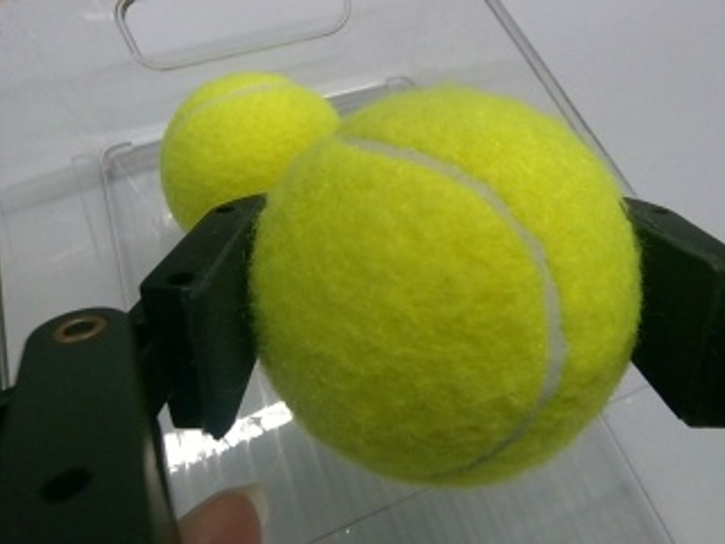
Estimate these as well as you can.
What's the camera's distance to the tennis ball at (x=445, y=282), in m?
0.065 metres

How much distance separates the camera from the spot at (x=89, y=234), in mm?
215 millimetres

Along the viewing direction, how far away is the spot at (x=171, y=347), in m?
0.080 metres

